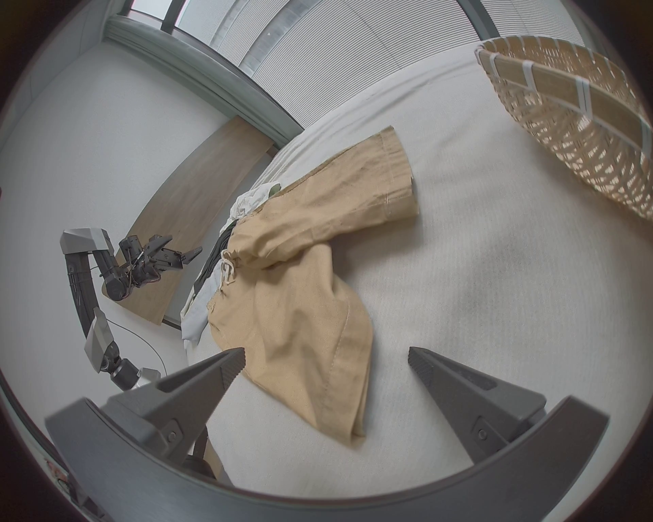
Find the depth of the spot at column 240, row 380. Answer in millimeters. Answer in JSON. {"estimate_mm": 193}
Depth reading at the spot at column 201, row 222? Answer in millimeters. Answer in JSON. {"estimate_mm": 891}
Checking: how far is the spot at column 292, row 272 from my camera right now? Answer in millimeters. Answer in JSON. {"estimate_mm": 163}
